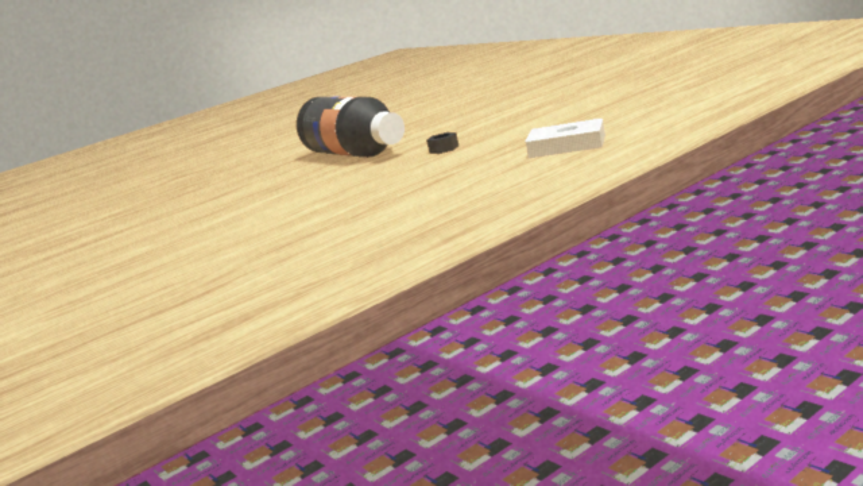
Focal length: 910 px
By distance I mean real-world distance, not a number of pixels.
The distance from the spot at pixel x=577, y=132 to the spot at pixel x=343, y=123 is 0.242 meters.
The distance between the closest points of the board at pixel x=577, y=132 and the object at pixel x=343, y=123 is 0.136 meters.
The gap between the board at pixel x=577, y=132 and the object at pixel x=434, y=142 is 0.087 meters.
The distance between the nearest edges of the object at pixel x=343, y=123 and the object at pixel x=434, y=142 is 0.025 meters.
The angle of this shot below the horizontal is 18 degrees.
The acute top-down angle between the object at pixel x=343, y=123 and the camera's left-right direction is 52 degrees.
